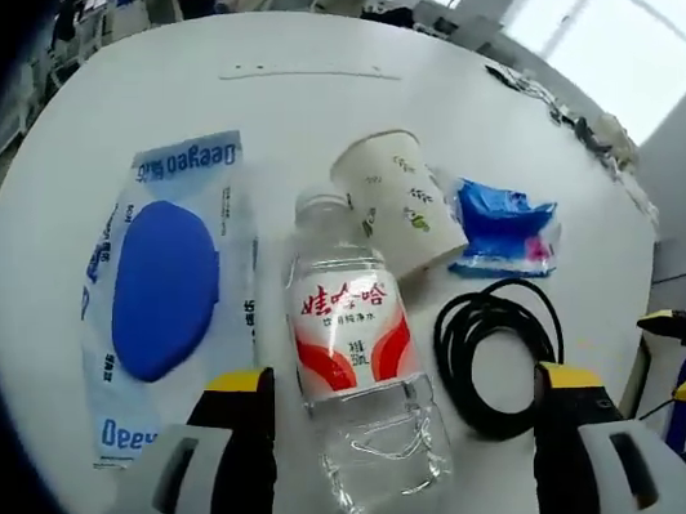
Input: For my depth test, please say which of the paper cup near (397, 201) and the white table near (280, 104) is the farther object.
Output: The farther one is the white table.
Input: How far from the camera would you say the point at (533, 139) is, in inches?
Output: Approximately 16.6 in.
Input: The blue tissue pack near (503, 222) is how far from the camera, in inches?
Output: Approximately 8.1 in.
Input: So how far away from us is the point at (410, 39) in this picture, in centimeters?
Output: 65.1 cm, roughly.
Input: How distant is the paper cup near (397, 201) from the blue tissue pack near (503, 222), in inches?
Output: Around 5.0 in.
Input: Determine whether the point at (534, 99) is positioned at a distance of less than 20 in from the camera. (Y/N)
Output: N
